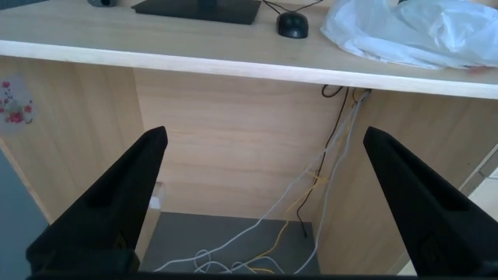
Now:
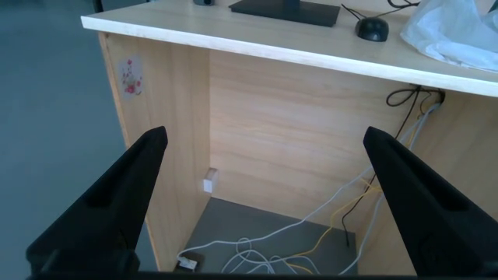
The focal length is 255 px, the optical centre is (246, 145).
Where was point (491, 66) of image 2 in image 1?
[406, 59]
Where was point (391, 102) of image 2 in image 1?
[326, 93]
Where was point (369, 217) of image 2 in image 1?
[321, 206]
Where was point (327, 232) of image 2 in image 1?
[284, 228]
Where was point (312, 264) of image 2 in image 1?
[274, 263]
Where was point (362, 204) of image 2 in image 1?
[314, 194]
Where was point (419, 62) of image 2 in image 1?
[340, 60]
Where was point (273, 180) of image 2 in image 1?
[223, 185]
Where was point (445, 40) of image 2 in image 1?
[362, 35]
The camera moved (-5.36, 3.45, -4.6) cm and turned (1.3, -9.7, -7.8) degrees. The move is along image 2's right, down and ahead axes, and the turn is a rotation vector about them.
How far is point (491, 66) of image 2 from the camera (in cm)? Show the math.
Same point in image 1: (406, 59)
Lens distortion: too large to triangulate
Estimated depth ≈ 33.8 cm
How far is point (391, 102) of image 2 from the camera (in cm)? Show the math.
Same point in image 1: (326, 93)
Lens distortion: small
With the camera's turn undone = (326, 93) rotated by (-1.3, 9.7, 7.8) degrees = (383, 111)
Disparity in y = 111 − 102 = 9 px, too small to triangulate
Estimated depth ≈ 78.0 cm
